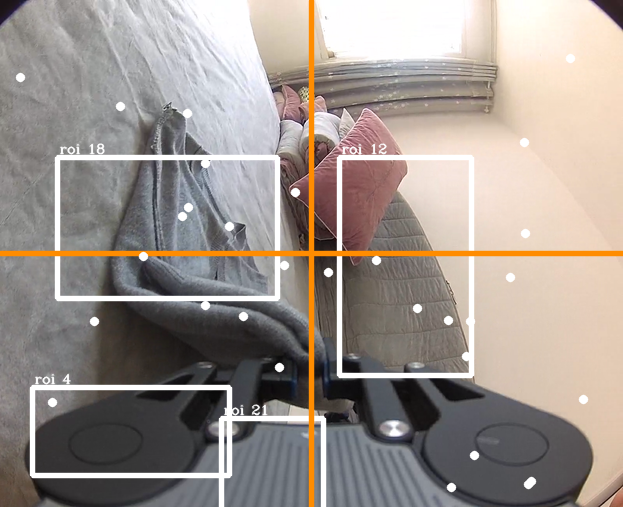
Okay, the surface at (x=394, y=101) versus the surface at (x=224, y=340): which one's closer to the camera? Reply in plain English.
Of the surface at (x=394, y=101) and the surface at (x=224, y=340), the shallower in depth is the surface at (x=224, y=340).
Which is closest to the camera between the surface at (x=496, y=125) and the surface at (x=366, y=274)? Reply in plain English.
Comparing the surface at (x=496, y=125) and the surface at (x=366, y=274), the smaller distance from the camera belongs to the surface at (x=366, y=274).
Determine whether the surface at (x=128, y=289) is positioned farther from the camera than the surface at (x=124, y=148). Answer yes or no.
No
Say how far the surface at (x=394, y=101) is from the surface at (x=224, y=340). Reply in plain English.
The distance from the surface at (x=394, y=101) to the surface at (x=224, y=340) is 2.68m.
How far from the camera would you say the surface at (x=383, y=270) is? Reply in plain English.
The distance from the camera to the surface at (x=383, y=270) is 1.27m.
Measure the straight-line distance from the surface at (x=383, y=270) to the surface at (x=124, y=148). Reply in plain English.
From the surface at (x=383, y=270) to the surface at (x=124, y=148) it is 1.20m.
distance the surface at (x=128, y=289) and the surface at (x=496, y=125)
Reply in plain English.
The real-world distance between the surface at (x=128, y=289) and the surface at (x=496, y=125) is approximately 2.92m.
